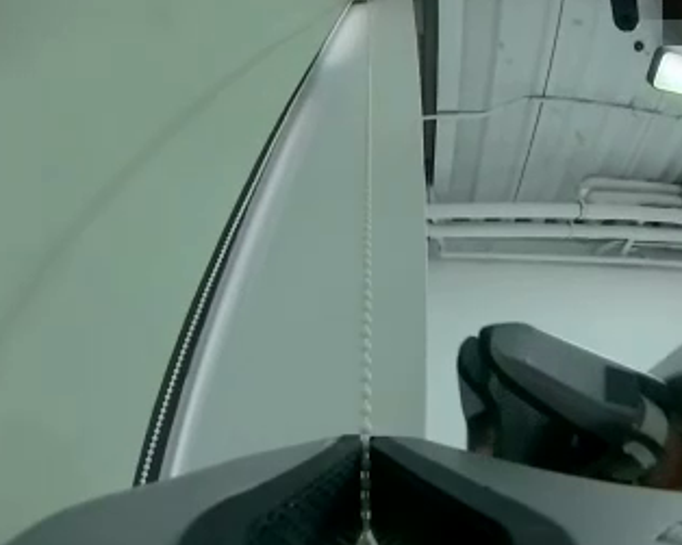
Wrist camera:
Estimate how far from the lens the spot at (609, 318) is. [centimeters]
about 165.1 centimeters
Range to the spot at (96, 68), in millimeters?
about 181 millimeters
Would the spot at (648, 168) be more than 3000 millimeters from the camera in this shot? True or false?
false
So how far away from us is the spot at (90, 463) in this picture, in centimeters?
about 18.7 centimeters
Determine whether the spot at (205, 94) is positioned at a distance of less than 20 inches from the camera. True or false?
true
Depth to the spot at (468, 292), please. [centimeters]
about 191.5 centimeters
